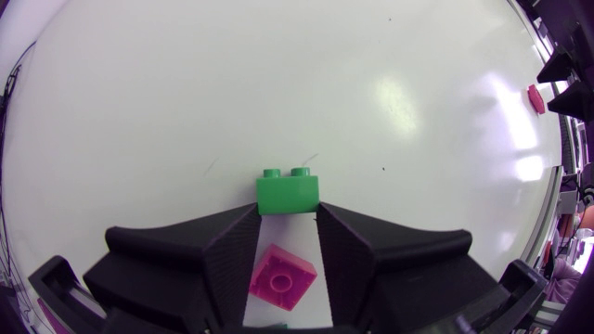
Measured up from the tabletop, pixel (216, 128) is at 0 millimeters.
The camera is 138 millimeters above the tabletop.
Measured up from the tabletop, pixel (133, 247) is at 95 millimeters.
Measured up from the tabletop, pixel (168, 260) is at 94 millimeters.
